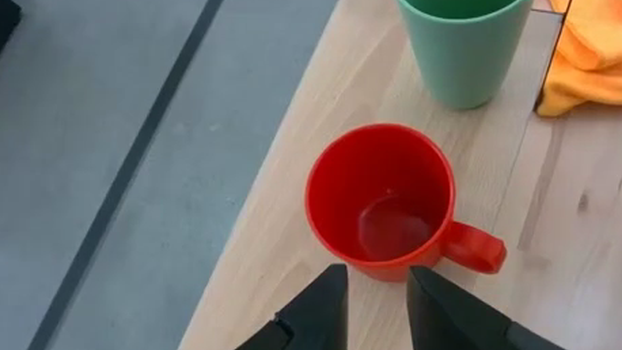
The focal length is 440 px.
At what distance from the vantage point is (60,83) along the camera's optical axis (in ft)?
6.742

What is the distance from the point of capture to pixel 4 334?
1.626 m

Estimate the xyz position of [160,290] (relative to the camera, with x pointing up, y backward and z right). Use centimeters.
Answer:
(-38.9, -147.4, -49.9)

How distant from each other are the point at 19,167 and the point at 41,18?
80.7 cm

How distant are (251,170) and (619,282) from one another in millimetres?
1259

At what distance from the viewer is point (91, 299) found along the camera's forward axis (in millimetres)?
1555

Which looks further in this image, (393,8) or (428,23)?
(393,8)

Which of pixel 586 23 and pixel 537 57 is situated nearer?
pixel 537 57

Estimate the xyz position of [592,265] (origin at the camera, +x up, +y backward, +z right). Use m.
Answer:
(-0.088, -0.407, 0.276)

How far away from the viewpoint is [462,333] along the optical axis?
6.7 cm

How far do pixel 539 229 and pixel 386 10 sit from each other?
0.878 ft

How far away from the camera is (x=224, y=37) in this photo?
1.839 meters

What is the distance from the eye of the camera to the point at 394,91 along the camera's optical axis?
0.380 meters

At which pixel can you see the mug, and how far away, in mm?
(382,205), 333 mm

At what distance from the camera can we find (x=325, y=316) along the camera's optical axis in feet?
0.241

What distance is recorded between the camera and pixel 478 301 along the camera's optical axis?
7.9cm

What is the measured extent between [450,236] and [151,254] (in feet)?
4.774

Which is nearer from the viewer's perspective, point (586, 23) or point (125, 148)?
point (586, 23)
